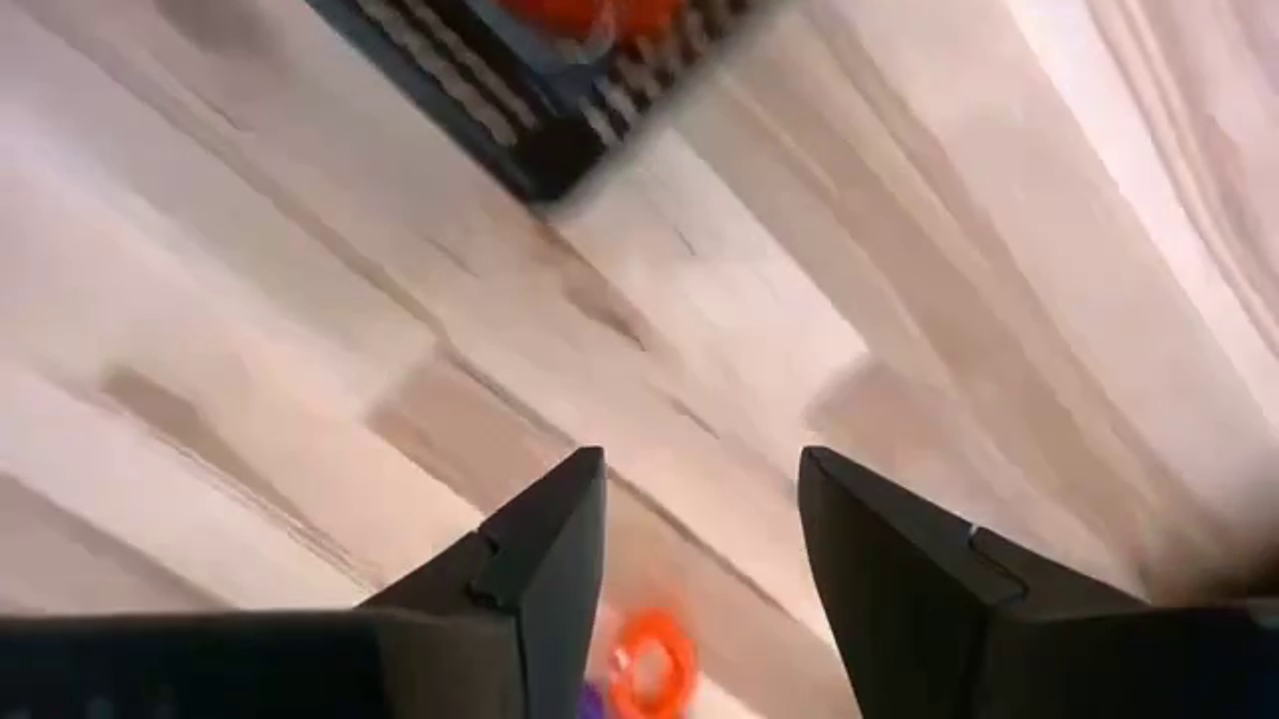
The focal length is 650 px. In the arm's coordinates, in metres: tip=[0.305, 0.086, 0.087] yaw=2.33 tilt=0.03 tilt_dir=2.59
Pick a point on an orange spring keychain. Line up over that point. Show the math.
Orange spring keychain: pixel (650, 632)
Where the gripper would land: (672, 310)
Offset right in the image ≈ -0.006 m
Offset up in the image ≈ -0.127 m
Image right, in the arm's axes = (cos(yaw), sin(yaw)) = (cos(2.33), sin(2.33)) = (-0.688, 0.725)
Image up, in the arm's axes = (-sin(yaw), cos(yaw)) = (-0.725, -0.688)
Move = offset right × image right + offset up × image up = -0.006 × (-0.688, 0.725) + (-0.127) × (-0.725, -0.688) = (0.096, 0.083) m
Goal = tip + move = (0.305, 0.086) + (0.096, 0.083) = (0.401, 0.169) m
Distance to move = √(0.096² + 0.083²) = 0.127 m
Already lined up (within 0.02 m)? 0.127 ≥ 0.02, so no
